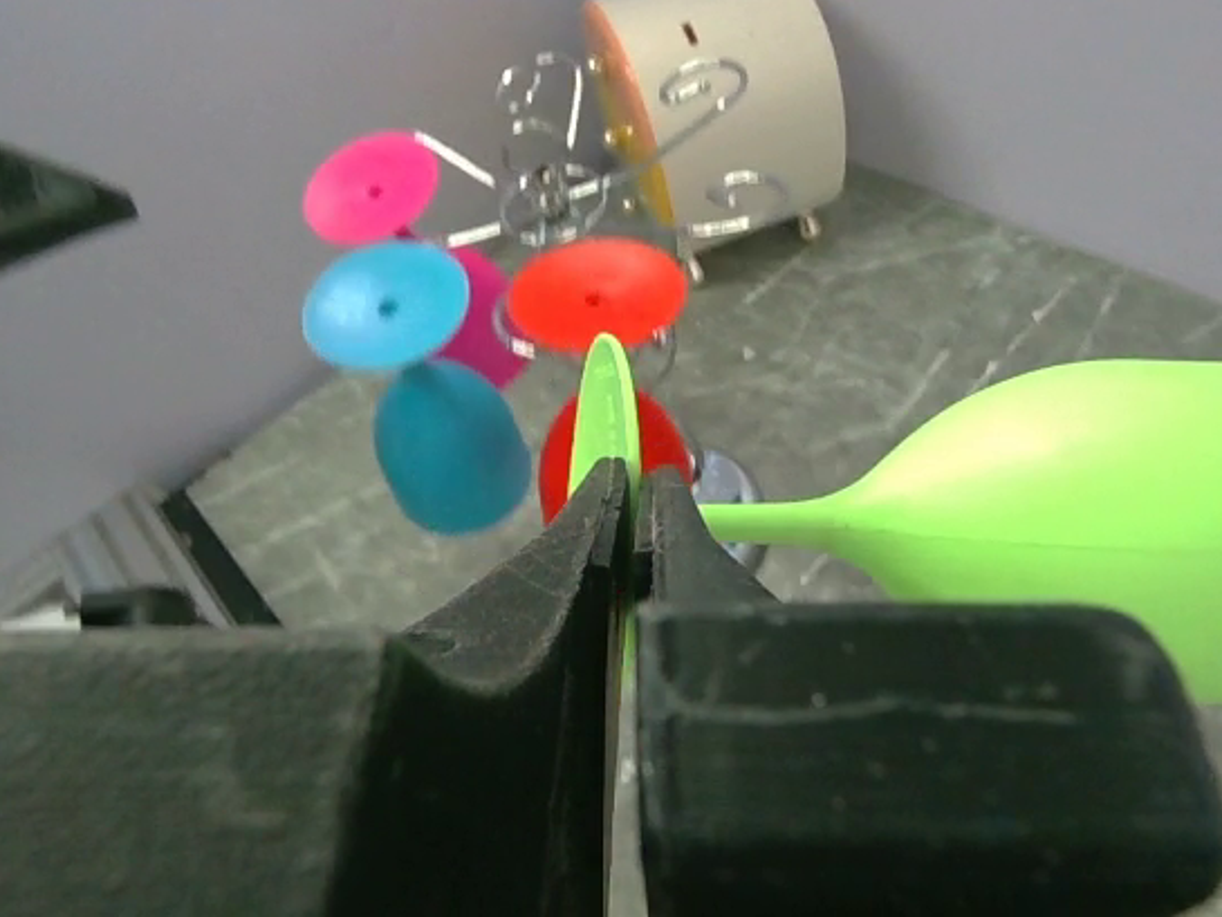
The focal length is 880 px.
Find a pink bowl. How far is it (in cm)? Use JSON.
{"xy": [371, 189], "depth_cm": 47.1}
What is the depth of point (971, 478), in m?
0.179
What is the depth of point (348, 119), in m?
0.808
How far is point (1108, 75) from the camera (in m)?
0.662
